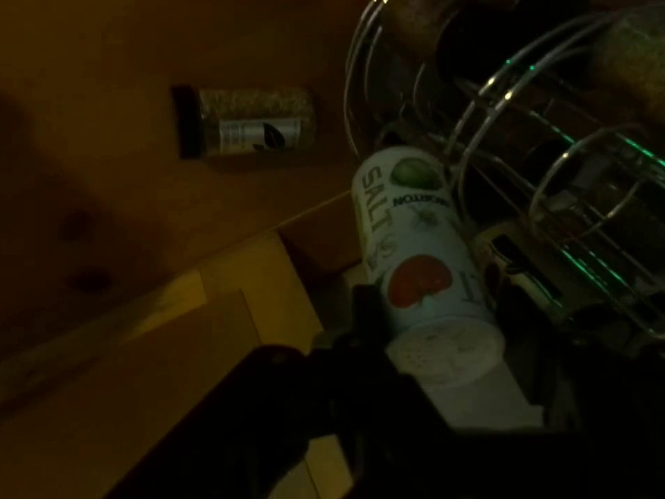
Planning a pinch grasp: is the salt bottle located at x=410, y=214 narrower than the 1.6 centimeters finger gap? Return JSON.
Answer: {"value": false}
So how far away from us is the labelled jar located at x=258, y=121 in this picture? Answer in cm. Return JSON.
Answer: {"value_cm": 32.1}
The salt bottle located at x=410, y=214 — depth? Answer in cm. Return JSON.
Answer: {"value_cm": 17.7}
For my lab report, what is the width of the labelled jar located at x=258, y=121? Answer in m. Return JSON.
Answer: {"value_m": 0.042}
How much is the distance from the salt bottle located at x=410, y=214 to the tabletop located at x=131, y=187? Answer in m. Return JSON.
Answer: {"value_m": 0.256}
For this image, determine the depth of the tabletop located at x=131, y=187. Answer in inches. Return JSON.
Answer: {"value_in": 14.2}
